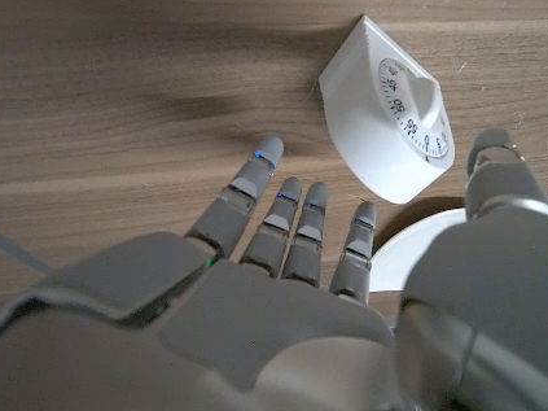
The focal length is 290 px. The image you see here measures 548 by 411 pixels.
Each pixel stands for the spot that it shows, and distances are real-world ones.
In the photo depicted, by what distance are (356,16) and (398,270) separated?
0.324m

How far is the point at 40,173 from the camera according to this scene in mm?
270

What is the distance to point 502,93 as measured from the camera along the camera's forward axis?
0.208 m

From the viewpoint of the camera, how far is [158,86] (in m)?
0.213

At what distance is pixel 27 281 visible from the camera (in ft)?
1.296

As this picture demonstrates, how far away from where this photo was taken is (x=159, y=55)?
0.199 m

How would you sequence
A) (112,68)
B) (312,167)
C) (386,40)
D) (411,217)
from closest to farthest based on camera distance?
1. (386,40)
2. (112,68)
3. (312,167)
4. (411,217)

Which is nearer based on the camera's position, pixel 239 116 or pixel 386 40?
pixel 386 40

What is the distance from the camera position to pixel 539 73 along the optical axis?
0.194 m

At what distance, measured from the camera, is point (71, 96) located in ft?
0.725

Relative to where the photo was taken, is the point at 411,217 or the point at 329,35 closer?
the point at 329,35

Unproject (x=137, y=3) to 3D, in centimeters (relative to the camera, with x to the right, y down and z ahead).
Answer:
(-7.2, -10.2, 17.9)

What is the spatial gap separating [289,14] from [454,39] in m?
0.110

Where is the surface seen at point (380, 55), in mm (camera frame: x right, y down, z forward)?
(62, -79, 162)

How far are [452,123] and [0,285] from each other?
52.3 cm

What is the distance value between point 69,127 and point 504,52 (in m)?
0.315

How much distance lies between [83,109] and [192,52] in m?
0.089

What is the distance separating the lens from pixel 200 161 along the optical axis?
260 mm

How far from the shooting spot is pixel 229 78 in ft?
0.680

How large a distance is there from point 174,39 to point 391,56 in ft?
0.431

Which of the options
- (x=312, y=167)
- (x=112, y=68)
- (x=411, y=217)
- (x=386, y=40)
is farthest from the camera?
(x=411, y=217)

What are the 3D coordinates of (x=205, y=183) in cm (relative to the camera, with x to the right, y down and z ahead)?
(-6.0, -1.8, 27.9)
